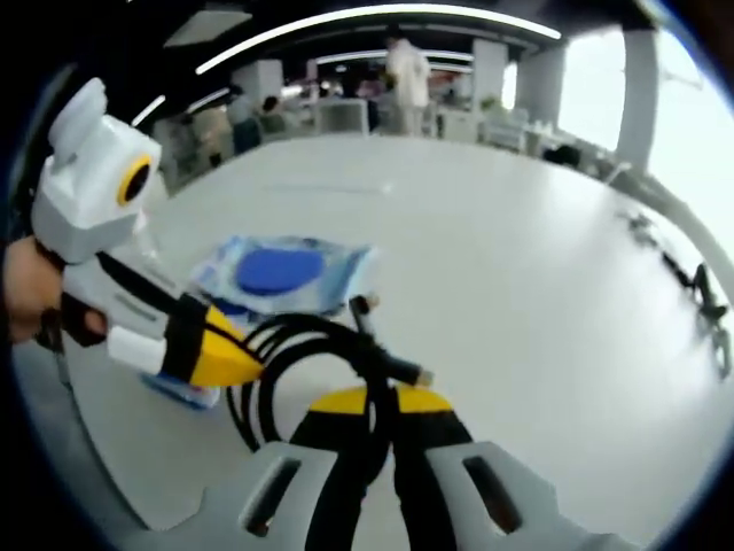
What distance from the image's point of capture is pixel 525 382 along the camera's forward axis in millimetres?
160

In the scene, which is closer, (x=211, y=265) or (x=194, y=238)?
(x=211, y=265)

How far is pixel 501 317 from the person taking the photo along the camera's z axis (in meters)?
0.211

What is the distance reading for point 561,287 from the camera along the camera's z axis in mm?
237

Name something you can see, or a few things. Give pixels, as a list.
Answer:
- cable [298, 344]

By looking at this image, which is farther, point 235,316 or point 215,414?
point 235,316

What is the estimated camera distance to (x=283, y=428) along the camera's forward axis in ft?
0.463

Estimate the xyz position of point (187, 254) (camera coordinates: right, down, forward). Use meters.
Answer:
(-0.311, -0.041, 0.305)

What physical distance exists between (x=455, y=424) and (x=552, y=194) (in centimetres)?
61.2

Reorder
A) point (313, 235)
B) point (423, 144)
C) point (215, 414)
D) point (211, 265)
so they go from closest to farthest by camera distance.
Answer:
point (215, 414) → point (211, 265) → point (313, 235) → point (423, 144)

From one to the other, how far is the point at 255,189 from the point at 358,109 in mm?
1554

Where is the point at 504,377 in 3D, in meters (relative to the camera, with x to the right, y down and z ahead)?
(0.101, 0.079, 0.167)

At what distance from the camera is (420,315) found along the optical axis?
0.218 meters

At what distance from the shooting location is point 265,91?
3458 millimetres

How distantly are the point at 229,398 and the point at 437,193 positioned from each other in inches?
16.80

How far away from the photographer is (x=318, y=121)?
1.599 meters

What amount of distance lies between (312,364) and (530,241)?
1.067ft

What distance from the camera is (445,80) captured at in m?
3.827
